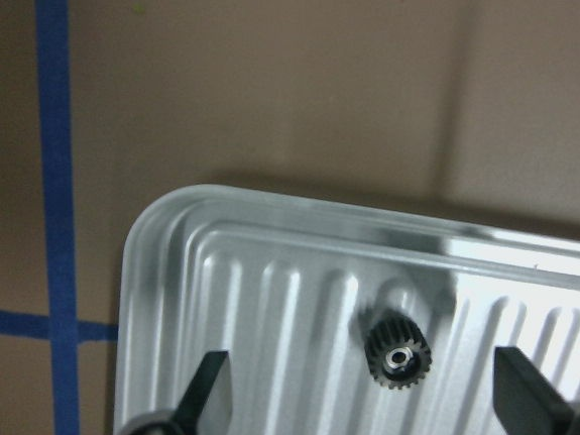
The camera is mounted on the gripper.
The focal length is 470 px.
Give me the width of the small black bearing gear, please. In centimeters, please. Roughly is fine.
2

